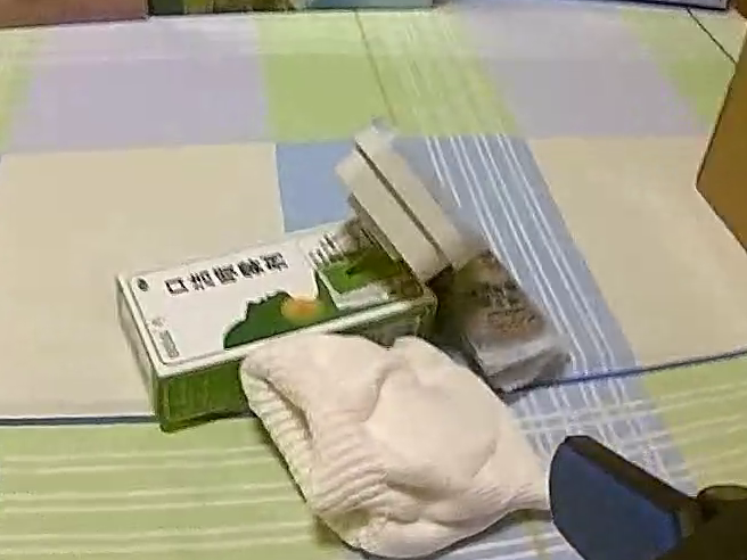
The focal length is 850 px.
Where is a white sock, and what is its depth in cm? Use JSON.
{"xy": [400, 443], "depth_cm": 26.8}
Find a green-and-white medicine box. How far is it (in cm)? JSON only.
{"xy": [269, 316], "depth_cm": 31.4}
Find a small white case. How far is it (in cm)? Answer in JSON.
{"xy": [400, 197], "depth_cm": 30.1}
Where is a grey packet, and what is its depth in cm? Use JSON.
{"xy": [502, 316], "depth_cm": 33.2}
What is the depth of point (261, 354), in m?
0.294
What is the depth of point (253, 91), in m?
0.489
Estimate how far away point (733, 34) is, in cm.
61.0
